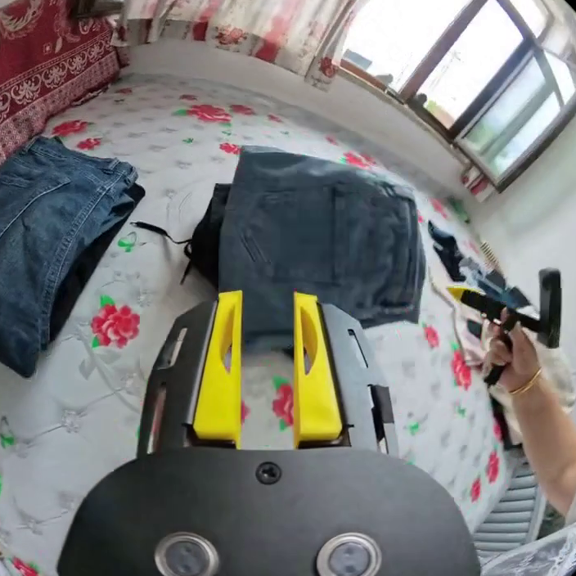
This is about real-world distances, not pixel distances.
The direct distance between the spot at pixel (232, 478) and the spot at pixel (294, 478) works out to 15 millimeters.
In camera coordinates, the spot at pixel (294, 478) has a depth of 44 millimeters.
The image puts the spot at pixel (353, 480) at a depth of 43 millimeters.
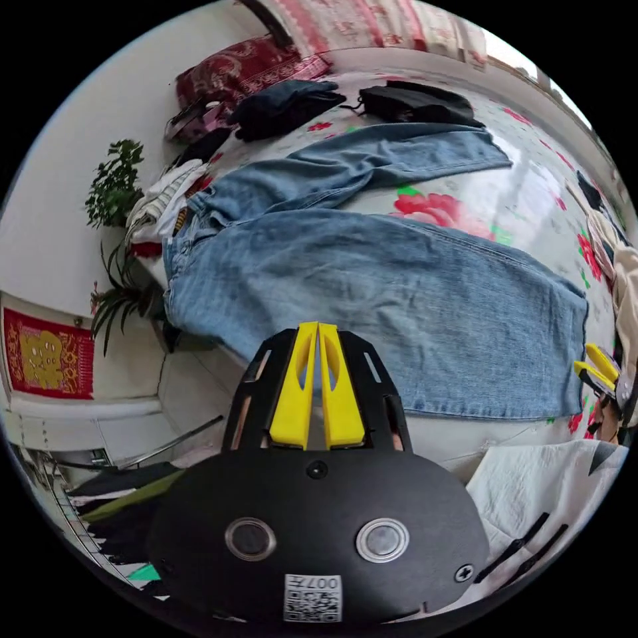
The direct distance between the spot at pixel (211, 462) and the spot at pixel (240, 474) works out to 12 millimeters.
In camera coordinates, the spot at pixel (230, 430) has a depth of 60 millimeters.
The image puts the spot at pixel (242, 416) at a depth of 66 millimeters.
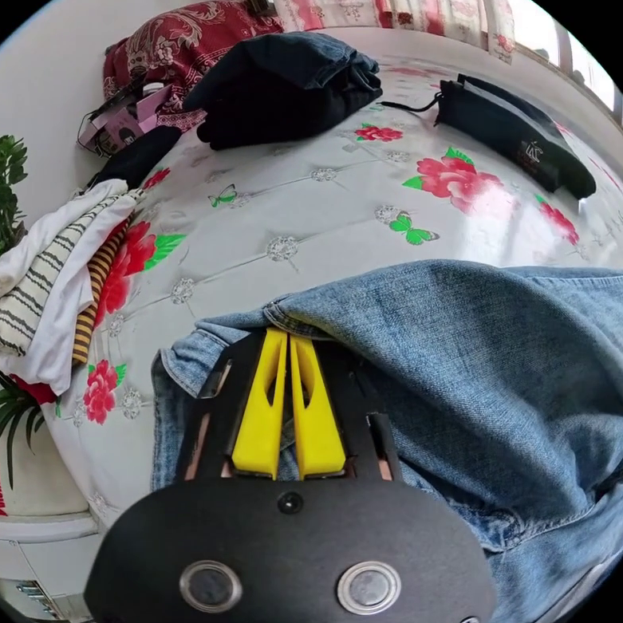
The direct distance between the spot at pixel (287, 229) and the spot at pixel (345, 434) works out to 234 millimeters.
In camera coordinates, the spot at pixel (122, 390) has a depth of 194 millimeters.
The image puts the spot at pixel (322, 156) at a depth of 319 millimeters.
